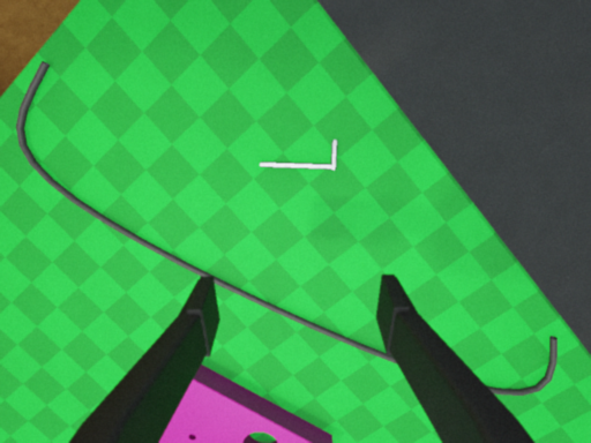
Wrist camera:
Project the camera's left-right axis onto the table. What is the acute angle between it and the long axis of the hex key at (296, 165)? Approximately 2°
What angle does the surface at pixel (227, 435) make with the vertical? Approximately 90°
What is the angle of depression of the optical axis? Approximately 76°
